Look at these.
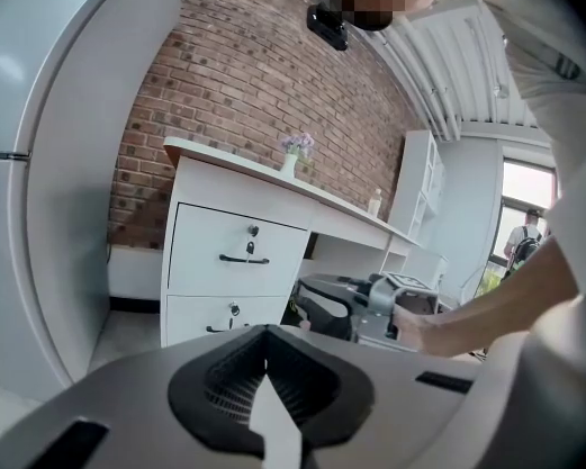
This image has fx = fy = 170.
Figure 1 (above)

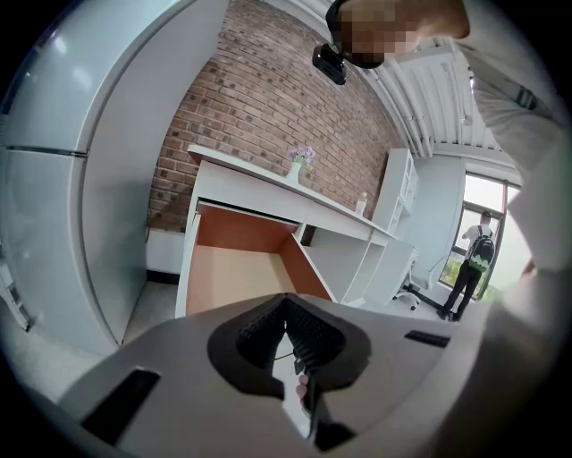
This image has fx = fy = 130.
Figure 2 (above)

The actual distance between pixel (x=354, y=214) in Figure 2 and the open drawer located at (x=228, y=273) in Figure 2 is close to 43.2 cm.
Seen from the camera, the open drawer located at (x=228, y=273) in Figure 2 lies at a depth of 31.8 cm.
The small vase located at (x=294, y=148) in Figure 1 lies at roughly 72.3 cm from the camera.
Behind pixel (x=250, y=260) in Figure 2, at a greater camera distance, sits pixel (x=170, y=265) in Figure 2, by 28.5 cm.
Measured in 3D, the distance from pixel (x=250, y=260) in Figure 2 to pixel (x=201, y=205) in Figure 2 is 20.4 cm.
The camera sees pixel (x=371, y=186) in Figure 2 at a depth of 146.1 cm.
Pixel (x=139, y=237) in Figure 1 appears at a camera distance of 59.4 cm.
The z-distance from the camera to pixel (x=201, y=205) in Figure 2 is 27.3 cm.
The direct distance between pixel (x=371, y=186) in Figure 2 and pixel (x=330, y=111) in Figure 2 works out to 99.5 cm.
